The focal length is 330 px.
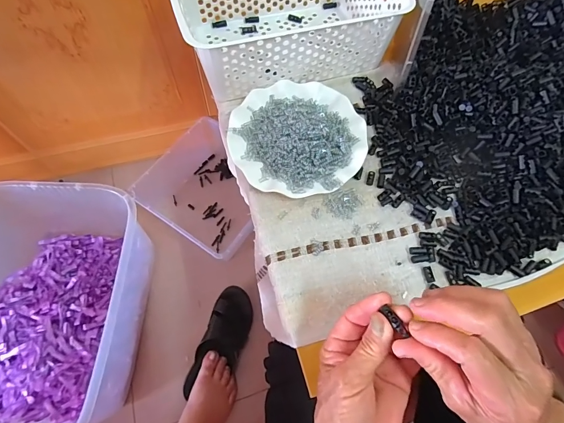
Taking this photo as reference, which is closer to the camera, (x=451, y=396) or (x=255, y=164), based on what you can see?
(x=451, y=396)

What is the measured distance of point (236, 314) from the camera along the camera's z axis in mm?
804

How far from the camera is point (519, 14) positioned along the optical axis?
1.587ft

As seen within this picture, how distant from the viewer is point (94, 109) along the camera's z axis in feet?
2.510

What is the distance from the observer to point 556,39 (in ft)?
1.522

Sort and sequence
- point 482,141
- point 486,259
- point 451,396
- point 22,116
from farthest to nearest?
1. point 22,116
2. point 482,141
3. point 486,259
4. point 451,396

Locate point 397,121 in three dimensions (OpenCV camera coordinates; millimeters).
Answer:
(162, -126, 455)

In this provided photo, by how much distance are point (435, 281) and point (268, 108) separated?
0.310 meters

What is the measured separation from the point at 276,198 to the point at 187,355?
56.6cm

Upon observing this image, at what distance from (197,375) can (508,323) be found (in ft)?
2.217

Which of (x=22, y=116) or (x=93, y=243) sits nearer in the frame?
(x=22, y=116)

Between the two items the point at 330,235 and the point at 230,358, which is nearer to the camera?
the point at 330,235

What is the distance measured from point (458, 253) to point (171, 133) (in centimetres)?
82.2

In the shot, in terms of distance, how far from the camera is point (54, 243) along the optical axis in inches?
33.84

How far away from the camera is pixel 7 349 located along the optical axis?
2.335 ft

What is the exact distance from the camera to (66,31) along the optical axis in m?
0.597

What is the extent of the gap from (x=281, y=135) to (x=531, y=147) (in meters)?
0.323

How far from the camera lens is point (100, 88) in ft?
2.353

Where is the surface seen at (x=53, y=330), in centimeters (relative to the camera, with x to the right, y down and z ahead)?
(-47.4, 24.6, 72.6)

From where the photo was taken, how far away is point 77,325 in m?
0.732

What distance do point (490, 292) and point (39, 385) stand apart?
0.830m

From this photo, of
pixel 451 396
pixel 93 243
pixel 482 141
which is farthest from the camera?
pixel 93 243

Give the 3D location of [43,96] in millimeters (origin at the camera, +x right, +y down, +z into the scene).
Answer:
(-501, -243, 700)
